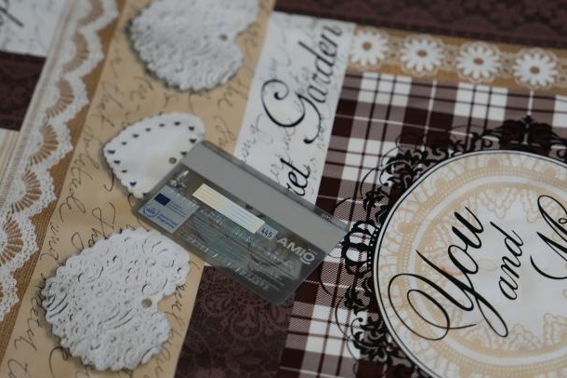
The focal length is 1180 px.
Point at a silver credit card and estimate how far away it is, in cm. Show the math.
Pixel: (242, 222)
Edges: (160, 182), (322, 261)
Size in the image = sqrt((322 - 160)**2 + (261 - 182)**2) = 180 px
Physical size ~ 8.4 cm
Distance from the camera = focal length * physical size / size in the image = 1180 * 8.4 / 180 = 55.1 cm
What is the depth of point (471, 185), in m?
0.56
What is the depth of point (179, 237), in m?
0.55
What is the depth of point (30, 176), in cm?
57.6
